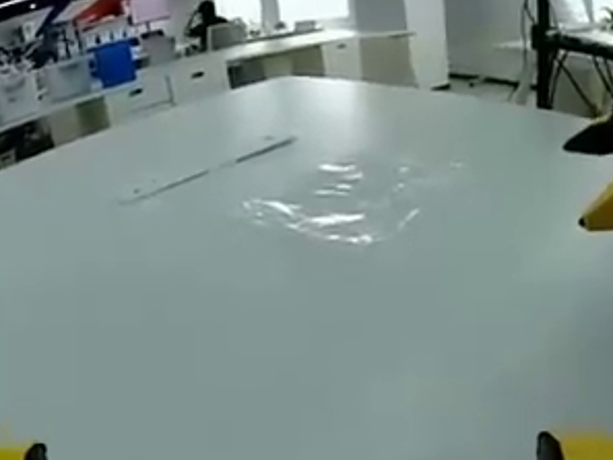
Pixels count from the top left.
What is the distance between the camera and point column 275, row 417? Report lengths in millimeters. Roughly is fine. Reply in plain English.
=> Depth: 236 mm.
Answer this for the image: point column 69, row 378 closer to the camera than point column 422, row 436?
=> no
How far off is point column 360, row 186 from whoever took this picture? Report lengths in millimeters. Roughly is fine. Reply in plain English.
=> About 518 mm from the camera.
